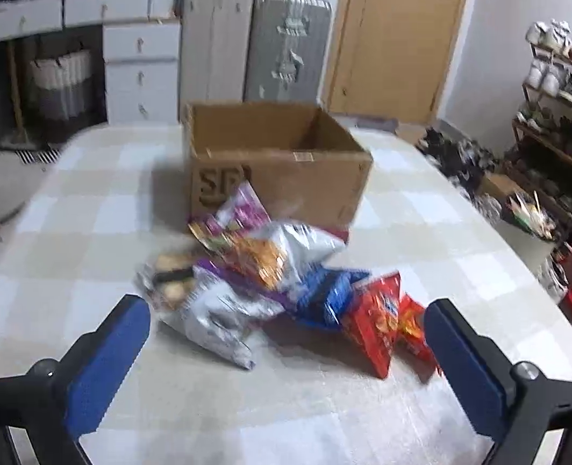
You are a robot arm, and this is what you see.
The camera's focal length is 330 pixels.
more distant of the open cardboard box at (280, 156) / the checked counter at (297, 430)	The open cardboard box.
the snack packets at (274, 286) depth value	29.4 centimeters.
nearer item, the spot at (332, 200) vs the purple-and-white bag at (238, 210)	The purple-and-white bag at (238, 210).
